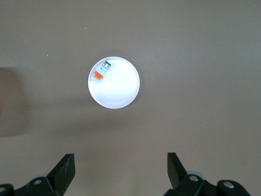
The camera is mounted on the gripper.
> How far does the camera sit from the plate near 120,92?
57.7 centimeters
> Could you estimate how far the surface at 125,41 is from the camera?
55.8 centimeters
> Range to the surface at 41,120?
58.9 centimeters
